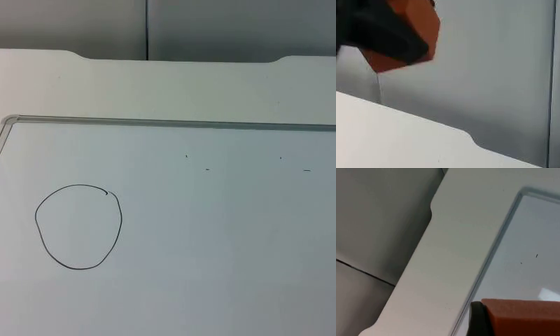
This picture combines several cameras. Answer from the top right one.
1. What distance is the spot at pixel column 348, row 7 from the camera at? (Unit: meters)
Approx. 0.31m.
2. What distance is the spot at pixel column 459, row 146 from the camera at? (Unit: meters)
Approx. 0.90m.
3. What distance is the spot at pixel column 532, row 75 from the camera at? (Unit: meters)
Approx. 0.84m.
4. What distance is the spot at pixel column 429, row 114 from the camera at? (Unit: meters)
Approx. 1.04m.
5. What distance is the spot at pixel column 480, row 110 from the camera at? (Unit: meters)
Approx. 0.95m.
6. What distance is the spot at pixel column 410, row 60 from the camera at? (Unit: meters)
Approx. 0.36m.
